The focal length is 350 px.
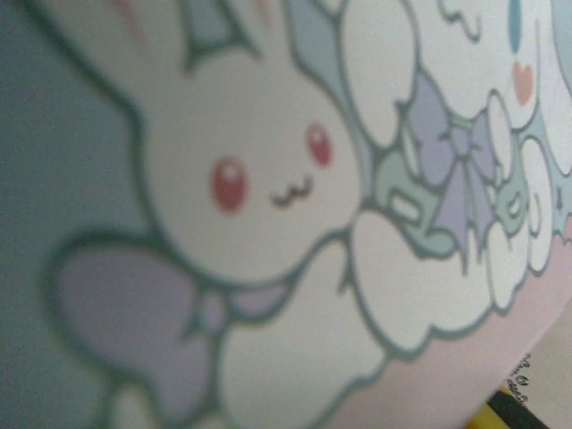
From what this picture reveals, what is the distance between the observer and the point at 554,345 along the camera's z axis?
0.48 m

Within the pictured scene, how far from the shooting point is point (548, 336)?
18.90 inches

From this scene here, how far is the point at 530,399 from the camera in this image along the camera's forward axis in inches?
19.08
